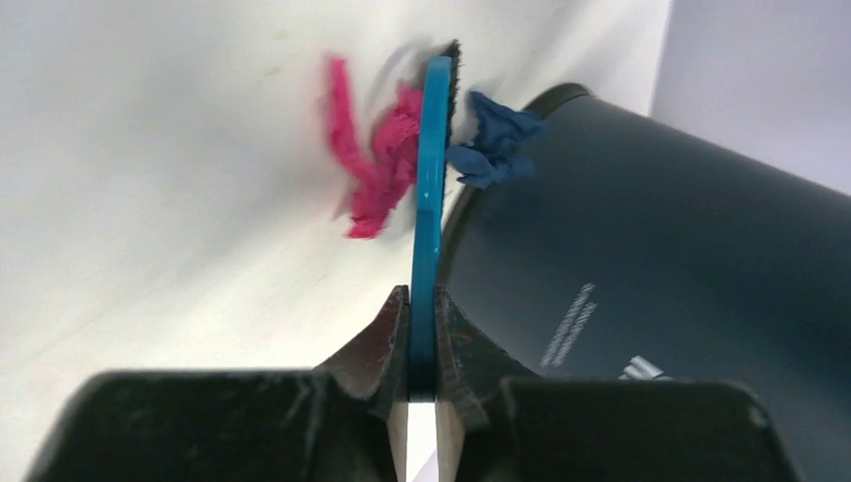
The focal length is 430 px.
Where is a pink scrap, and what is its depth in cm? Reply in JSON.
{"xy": [385, 176], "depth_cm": 19.5}
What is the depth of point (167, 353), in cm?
16.3
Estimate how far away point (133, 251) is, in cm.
13.3
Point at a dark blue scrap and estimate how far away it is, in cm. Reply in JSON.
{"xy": [489, 163], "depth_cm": 23.8}
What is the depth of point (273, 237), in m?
0.173
